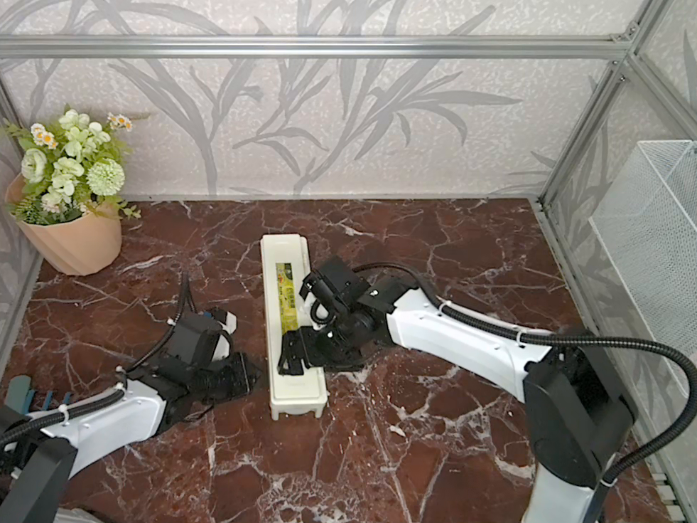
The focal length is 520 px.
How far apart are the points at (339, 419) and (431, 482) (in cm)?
17.3
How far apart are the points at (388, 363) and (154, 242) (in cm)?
55.8
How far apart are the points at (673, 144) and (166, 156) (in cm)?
94.1
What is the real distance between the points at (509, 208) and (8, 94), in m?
1.107
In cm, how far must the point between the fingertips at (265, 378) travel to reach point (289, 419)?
8.6
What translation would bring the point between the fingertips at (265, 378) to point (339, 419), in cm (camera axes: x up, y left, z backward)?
-7.3, -12.7, -1.3
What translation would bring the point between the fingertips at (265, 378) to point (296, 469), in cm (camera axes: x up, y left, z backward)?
-13.6, -5.2, 4.0
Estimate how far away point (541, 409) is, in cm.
47.9
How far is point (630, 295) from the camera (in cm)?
82.1
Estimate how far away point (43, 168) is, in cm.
90.5
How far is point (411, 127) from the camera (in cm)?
112.9
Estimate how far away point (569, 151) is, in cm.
114.7
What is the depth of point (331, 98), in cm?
107.3
